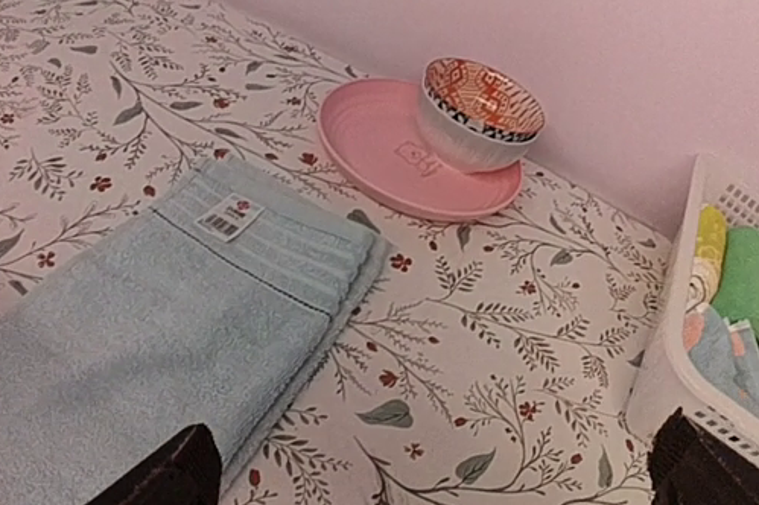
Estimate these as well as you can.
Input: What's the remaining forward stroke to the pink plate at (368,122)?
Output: 41.7 centimetres
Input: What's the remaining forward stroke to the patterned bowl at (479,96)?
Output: 44.3 centimetres
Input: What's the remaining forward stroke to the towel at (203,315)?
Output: 16.9 centimetres
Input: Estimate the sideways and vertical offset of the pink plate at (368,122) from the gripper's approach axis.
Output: 5.9 centimetres to the left / 6.4 centimetres down
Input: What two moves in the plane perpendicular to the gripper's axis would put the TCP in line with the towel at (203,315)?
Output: 13.9 centimetres to the left / 10.5 centimetres down
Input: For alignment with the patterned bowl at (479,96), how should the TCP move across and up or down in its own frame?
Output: 5.0 centimetres to the right / 4.5 centimetres down
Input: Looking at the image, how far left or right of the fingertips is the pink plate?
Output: 5.9 centimetres to the left
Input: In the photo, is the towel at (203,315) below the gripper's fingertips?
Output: no
